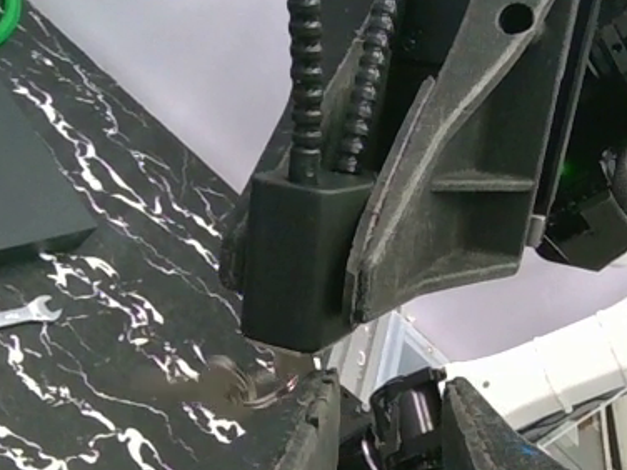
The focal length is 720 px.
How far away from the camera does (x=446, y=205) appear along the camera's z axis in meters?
0.17

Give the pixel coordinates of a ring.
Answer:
(242, 382)

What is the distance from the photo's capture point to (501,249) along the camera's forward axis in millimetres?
187

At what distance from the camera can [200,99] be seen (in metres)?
0.79

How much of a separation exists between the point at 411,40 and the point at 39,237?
41.9cm

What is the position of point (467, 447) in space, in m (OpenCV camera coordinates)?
(0.022, 0.030, 0.098)

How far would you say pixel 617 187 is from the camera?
29.4cm

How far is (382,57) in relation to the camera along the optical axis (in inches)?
6.81

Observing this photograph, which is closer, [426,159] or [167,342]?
[426,159]

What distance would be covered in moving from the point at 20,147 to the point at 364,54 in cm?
47.3

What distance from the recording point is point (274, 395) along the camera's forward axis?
25.68 inches

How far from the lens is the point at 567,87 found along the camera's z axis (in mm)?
194

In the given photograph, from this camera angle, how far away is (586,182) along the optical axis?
294mm

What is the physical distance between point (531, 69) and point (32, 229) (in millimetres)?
447

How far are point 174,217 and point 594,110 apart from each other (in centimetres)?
48.2

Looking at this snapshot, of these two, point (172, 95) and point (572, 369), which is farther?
point (172, 95)

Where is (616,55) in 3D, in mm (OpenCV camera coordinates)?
(106, -63, 247)

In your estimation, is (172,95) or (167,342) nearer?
(167,342)
